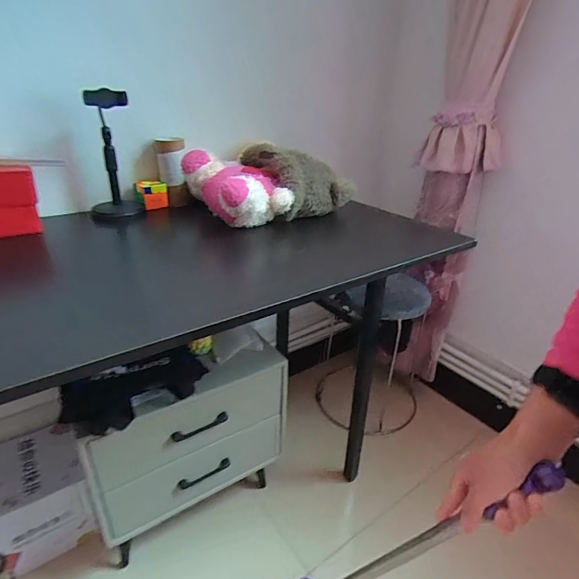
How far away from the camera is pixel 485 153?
1.07 m

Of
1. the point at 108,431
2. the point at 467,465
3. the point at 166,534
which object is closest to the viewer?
the point at 467,465

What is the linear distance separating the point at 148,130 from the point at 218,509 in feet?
3.22

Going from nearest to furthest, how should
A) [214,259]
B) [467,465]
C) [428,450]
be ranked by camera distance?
[467,465] < [214,259] < [428,450]

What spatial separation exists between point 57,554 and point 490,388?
4.281ft

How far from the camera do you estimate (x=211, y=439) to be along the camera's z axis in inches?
35.54

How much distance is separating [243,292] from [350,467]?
57.0cm

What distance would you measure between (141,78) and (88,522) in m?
1.02

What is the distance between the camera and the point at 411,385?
140.2 cm

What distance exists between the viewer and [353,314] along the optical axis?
3.142 feet

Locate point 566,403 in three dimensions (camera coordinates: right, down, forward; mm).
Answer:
(258, 106, 368)

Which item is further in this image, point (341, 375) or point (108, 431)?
point (341, 375)

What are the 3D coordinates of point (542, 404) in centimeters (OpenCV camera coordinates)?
(24.1, 10.9, 37.6)

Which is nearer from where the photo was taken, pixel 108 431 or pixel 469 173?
pixel 108 431

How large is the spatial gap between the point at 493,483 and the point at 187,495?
741 millimetres

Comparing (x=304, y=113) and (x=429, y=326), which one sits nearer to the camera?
(x=304, y=113)

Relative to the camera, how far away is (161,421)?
79.2 centimetres

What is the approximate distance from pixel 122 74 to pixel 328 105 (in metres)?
0.63

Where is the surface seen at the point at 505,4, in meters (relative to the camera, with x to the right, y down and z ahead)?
(0.482, -0.636, 0.882)

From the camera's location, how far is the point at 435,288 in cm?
127.3

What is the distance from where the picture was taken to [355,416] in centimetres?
107.5

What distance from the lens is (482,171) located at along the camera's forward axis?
3.587ft

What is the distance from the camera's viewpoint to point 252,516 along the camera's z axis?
3.510 feet
